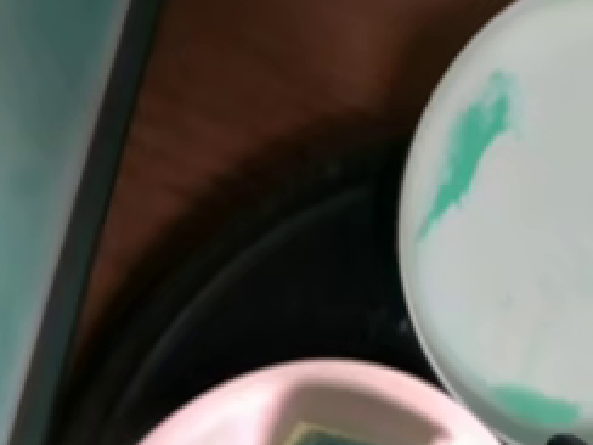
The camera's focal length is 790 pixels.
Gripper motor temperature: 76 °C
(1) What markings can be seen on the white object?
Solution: Irregular green patches
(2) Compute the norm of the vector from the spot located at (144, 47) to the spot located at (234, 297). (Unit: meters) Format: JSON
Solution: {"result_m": 0.093}
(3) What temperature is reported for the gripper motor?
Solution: The gripper motor temperature is 76 °C.
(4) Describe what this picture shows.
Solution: A blurry close-up shows a white round object with green marks, part of a pale pink rounded object and a black curved item on a reddish-brown surface, with a dark-edged teal panel on the left.
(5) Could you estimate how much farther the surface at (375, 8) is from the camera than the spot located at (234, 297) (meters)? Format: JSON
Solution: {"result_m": 0.046}
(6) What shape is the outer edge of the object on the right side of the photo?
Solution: Its outer edge is rounded, like part of a circle.
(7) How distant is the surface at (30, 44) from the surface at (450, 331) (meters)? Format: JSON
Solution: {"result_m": 0.183}
